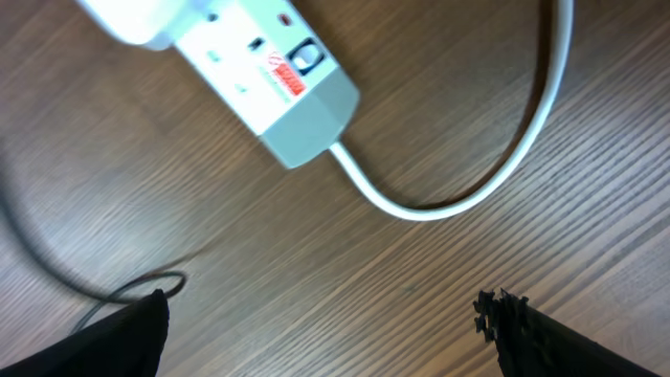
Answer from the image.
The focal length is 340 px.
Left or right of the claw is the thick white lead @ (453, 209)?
Right.
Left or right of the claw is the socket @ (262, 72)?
Left.
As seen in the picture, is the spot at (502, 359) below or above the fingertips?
Below.
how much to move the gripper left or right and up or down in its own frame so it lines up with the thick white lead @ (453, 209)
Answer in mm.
90 millimetres right / 49 millimetres down.
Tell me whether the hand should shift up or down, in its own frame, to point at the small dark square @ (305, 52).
Up.
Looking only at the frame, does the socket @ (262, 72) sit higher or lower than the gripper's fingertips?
Higher.
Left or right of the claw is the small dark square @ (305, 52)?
Left.
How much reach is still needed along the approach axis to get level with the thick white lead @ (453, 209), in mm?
About 151 millimetres.
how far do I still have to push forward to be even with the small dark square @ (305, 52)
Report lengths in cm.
About 14.4 centimetres.
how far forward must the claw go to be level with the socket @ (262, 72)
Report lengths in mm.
About 138 millimetres.
